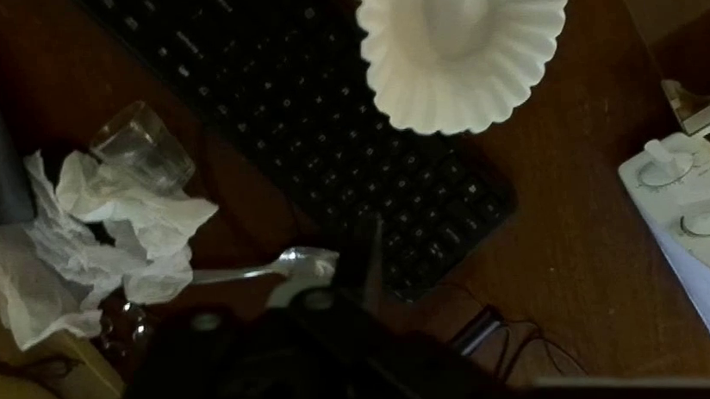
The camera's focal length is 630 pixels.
Camera distance of the point at <561, 288>?
=> about 0.571m
In this picture, how far from the camera is the point at <184, 132>?
=> about 0.517m
Is the separation between the point at <302, 177> and the camera under 0.9m? (yes/no)
=> yes
